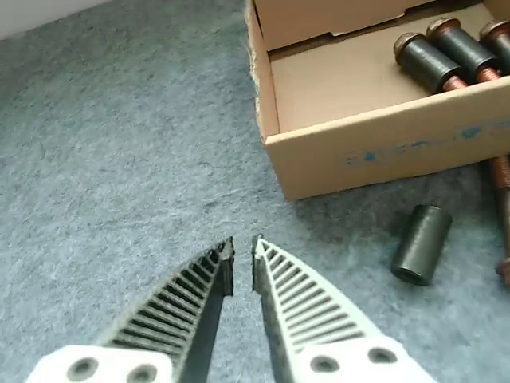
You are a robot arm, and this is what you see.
- box (x, y): column 374, row 152
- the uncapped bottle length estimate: not found
- the loose sleeve camera range: 16 cm
